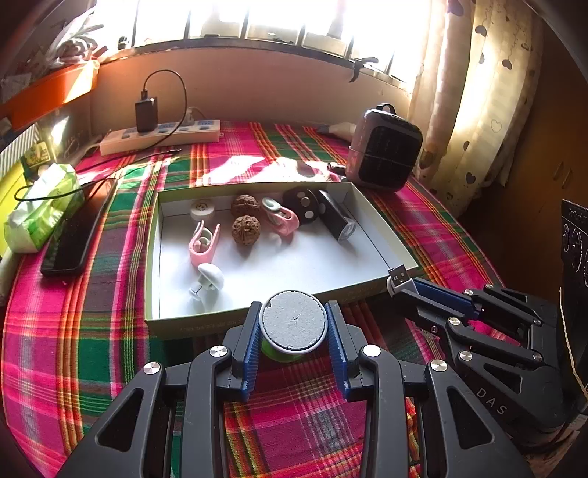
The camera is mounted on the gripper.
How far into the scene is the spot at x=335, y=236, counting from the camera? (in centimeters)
Roughly 25.6 centimeters from the viewpoint.
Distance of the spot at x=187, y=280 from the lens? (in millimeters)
Looks like 182 millimeters.
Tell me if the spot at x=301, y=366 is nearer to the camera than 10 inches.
yes
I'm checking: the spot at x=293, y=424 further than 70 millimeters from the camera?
yes
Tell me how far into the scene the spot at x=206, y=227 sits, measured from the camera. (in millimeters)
I'd say 226 millimeters.
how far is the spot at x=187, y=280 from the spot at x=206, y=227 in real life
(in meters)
Approximately 0.067 meters.
